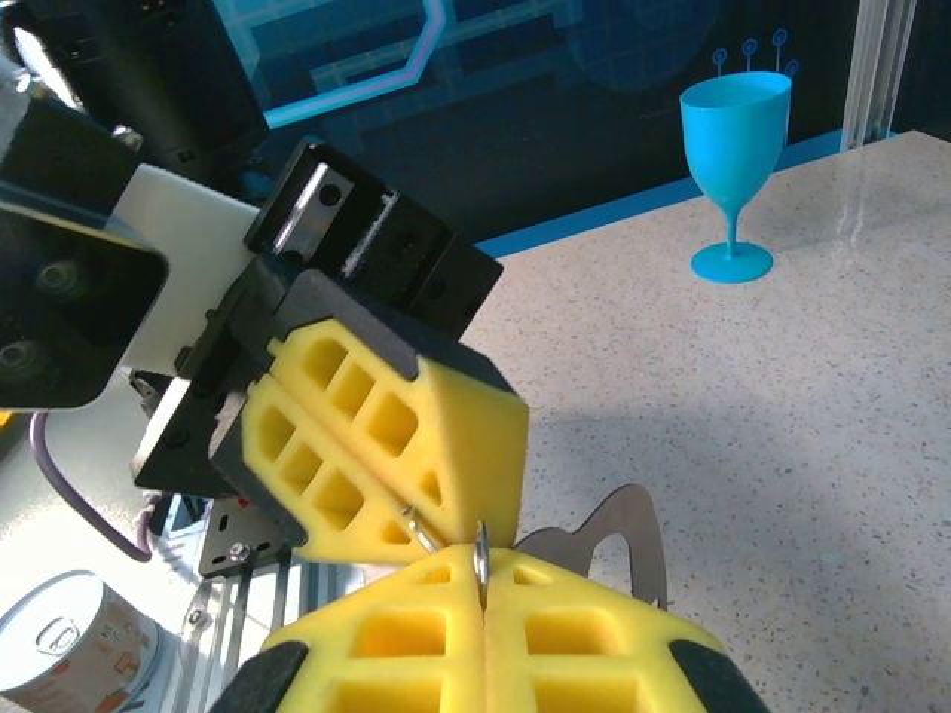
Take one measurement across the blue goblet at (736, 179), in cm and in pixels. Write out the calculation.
Physical size ≈ 18.3 cm
Opposite edges: (736, 75), (736, 282)
Size in the image = 282 - 75 = 207 px
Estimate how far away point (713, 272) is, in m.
0.57
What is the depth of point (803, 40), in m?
0.68
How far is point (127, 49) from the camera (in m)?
0.17
